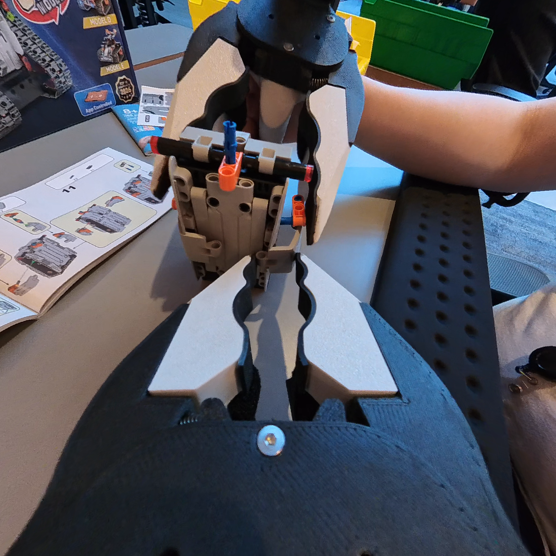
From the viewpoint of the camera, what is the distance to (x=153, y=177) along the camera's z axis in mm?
122

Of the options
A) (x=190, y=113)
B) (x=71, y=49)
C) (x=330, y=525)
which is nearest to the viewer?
(x=330, y=525)

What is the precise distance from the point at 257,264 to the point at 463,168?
28.8 cm

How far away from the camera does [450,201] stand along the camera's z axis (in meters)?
0.288

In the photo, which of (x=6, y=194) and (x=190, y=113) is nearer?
(x=190, y=113)

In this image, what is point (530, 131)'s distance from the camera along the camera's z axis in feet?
0.818

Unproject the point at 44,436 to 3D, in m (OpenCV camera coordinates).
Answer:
(-0.131, 0.088, 0.130)

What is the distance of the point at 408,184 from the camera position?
302 millimetres

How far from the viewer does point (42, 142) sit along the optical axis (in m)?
0.271

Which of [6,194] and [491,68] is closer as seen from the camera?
[6,194]

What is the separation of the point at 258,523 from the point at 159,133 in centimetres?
38.4

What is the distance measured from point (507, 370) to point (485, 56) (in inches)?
44.68

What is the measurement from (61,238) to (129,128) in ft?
0.639

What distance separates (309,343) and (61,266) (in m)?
0.205

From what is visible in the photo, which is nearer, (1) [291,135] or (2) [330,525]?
(2) [330,525]

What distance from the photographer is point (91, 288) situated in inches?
7.18

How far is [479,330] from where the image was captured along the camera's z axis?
0.187m

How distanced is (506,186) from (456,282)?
183mm

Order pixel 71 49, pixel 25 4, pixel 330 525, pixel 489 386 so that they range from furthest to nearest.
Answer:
pixel 71 49
pixel 25 4
pixel 489 386
pixel 330 525

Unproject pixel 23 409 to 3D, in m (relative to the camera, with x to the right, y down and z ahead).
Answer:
(-0.147, 0.077, 0.135)

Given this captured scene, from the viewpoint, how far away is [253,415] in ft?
0.492

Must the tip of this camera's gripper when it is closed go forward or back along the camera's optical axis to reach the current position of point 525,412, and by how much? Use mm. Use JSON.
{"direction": "forward", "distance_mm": 53}

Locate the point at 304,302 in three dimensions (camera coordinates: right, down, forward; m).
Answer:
(0.012, 0.011, 0.105)

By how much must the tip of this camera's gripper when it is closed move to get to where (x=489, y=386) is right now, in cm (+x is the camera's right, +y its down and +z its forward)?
(14.8, 9.0, 1.0)

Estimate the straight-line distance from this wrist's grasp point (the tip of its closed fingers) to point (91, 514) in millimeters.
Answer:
129

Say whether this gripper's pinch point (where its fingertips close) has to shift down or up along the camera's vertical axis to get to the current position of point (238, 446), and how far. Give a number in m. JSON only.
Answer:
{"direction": "down", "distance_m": 0.050}

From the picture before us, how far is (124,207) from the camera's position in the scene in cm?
23.1
